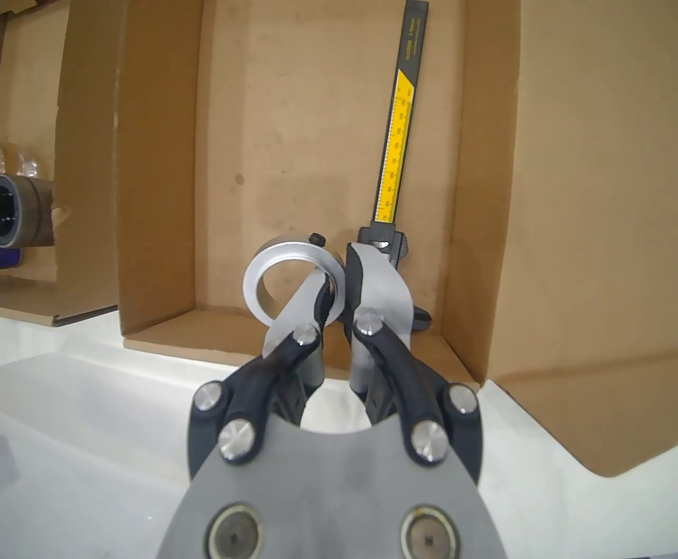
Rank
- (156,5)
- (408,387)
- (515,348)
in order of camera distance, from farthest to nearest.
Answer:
(156,5), (515,348), (408,387)

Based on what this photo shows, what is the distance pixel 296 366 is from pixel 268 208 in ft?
0.472

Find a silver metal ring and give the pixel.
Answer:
(288, 250)

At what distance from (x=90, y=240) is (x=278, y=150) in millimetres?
153

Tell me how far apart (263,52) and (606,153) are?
0.747 ft

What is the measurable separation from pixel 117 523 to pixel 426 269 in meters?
0.452

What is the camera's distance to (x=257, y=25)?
180mm

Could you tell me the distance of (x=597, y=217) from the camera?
0.121 metres

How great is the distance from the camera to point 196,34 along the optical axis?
18.1cm

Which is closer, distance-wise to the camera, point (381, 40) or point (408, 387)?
point (408, 387)

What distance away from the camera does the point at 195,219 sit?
203 millimetres

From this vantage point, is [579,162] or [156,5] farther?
[156,5]

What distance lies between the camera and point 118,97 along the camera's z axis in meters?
0.135

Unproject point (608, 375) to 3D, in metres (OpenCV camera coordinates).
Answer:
(0.154, 0.061, 0.133)

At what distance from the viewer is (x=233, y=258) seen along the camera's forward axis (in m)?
0.203

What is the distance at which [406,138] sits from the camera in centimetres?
17.3

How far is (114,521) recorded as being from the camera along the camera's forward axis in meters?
0.260

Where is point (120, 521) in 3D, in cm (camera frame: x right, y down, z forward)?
(-25.7, 29.8, 25.8)
